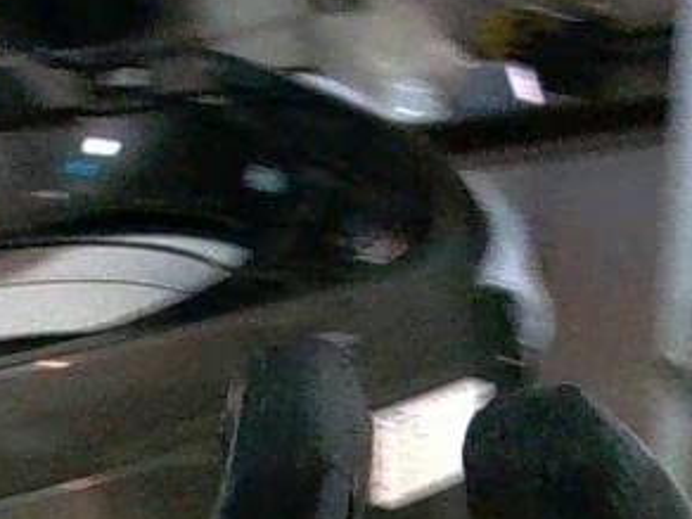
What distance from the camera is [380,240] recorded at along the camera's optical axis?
439mm

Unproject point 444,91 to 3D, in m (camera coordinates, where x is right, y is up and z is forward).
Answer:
(0.107, 0.179, 1.061)

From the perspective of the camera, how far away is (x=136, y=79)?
0.677m

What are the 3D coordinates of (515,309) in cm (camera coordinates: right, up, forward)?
(7.4, -2.2, 42.1)

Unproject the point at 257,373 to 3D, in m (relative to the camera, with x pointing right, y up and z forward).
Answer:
(-0.009, -0.012, 0.101)

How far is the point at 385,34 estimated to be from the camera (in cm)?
110.5

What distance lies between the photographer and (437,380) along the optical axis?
0.409 metres

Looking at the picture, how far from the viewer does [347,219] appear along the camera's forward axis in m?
0.478

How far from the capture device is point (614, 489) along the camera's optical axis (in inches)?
2.90

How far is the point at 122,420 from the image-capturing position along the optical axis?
0.346m

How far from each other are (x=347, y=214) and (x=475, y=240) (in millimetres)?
84

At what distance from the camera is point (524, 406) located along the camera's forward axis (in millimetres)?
92

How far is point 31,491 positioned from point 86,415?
0.113 ft

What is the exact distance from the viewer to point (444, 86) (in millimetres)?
1071
